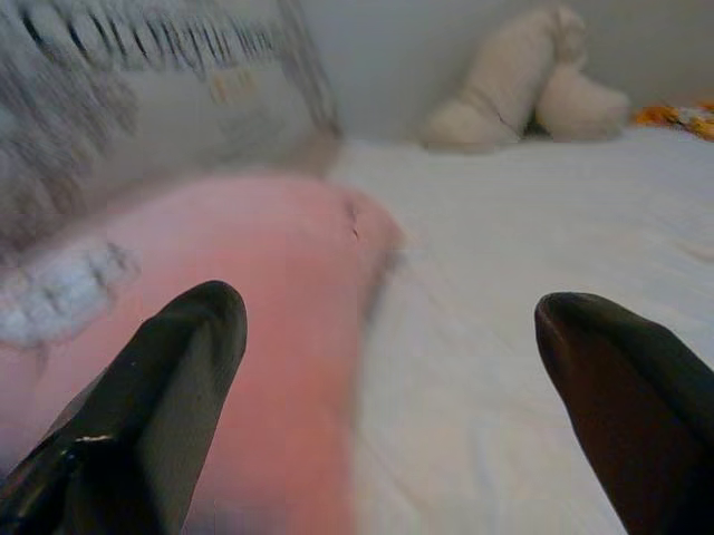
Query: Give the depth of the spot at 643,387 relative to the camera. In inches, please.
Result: 3 in, roughly.
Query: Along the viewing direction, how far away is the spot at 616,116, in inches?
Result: About 39 in from the camera.
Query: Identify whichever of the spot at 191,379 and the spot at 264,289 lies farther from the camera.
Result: I think the spot at 264,289.
